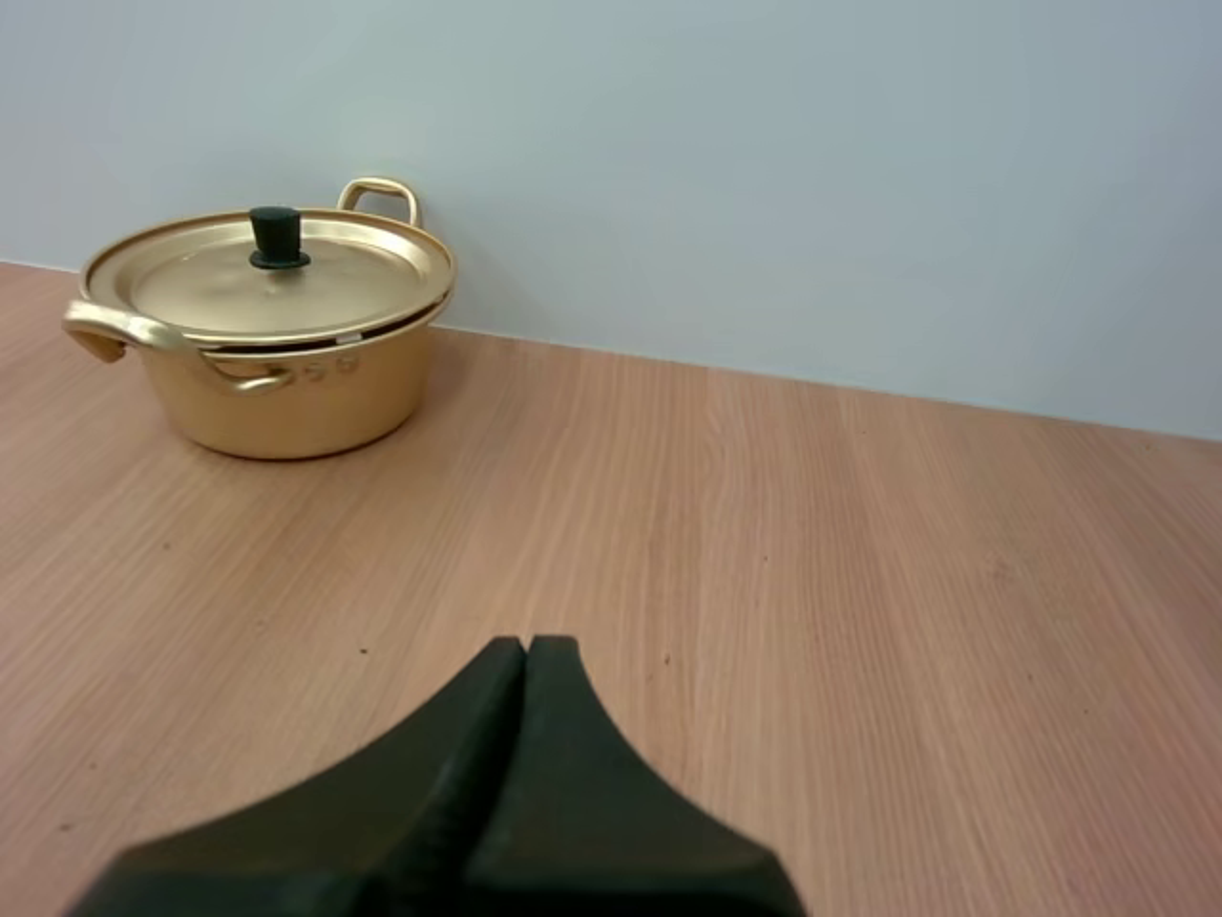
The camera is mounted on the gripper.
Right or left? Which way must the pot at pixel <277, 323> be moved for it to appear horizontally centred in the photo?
right
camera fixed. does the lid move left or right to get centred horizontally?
right
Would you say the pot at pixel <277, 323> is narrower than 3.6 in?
nope
